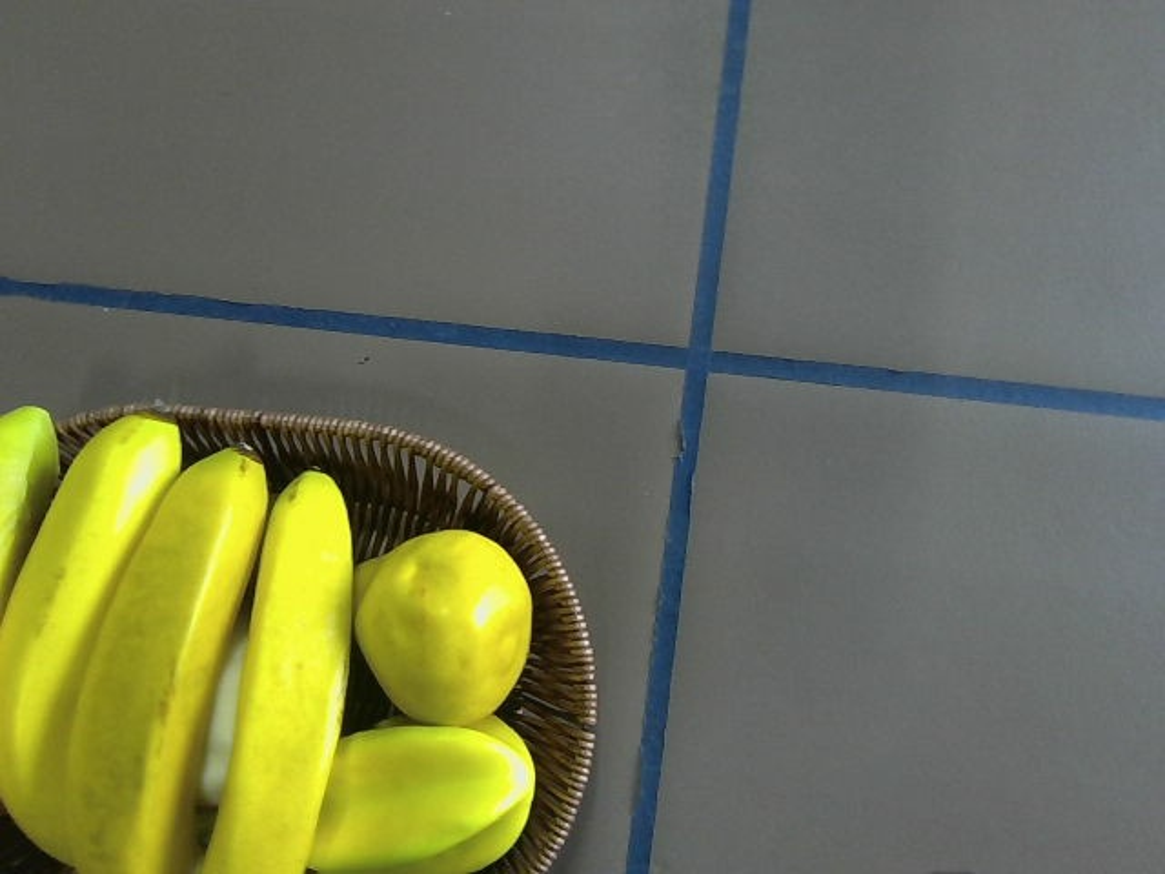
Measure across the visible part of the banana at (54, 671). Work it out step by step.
Real size ≈ 15.0 cm
Edges: (14, 818), (125, 418)
Size in pixels = √((125 − 14)² + (818 − 418)²) = 415 px
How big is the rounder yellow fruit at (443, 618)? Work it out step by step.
Real size ≈ 7.3 cm
Edges: (443, 530), (443, 723)
Size in pixels = 723 − 530 = 193 px
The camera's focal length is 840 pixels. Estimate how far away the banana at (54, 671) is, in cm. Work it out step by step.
Depth = focal length × real size / size in pixels = 840 × 15.0 / 415 = 30.4 cm
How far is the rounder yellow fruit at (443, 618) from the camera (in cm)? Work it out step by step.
Depth = focal length × real size / size in pixels = 840 × 7.3 / 193 = 31.8 cm
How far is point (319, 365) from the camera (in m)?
0.409
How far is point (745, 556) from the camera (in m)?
0.380
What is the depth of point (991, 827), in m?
0.358
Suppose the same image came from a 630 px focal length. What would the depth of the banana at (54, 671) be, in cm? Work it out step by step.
Depth = focal length × real size / size in pixels = 630 × 15.0 / 415 = 22.8 cm
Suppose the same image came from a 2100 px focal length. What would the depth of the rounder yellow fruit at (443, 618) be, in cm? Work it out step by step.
Depth = focal length × real size / size in pixels = 2100 × 7.3 / 193 = 79.4 cm
